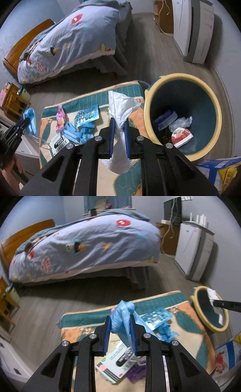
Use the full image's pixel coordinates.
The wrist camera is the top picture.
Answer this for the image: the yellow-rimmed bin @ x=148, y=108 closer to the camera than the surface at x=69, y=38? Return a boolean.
true
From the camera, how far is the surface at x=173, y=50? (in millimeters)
687mm
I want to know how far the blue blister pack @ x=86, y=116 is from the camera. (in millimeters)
281mm
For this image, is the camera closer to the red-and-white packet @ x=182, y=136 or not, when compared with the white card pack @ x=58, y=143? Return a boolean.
false
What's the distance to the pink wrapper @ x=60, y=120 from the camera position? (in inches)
11.4in
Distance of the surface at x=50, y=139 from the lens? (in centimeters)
29.1cm
